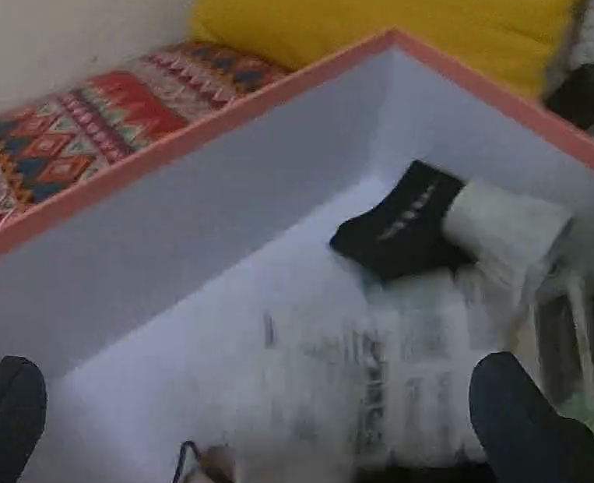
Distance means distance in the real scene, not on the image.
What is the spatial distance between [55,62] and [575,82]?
1.923ft

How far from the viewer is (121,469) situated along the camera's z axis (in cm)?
24.0

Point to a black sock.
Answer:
(405, 227)

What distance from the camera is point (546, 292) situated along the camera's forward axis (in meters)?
0.270

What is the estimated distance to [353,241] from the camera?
0.314m

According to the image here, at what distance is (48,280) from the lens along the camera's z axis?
22.8cm

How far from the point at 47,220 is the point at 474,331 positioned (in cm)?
22.3

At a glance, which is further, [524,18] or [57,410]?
[524,18]

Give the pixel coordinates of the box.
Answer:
[136, 206]

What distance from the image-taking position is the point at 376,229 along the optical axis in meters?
0.316

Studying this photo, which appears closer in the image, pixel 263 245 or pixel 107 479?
pixel 107 479

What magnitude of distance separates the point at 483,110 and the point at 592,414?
0.206 m

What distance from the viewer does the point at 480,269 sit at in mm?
280

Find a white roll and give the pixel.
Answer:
(503,214)

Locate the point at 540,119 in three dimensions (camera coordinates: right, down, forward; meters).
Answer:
(0.154, -0.072, 0.273)

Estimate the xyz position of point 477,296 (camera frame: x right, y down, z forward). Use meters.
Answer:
(0.102, 0.032, 0.263)

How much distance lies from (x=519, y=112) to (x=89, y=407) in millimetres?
321

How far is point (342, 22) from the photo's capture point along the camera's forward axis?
0.456m

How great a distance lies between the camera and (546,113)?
269mm
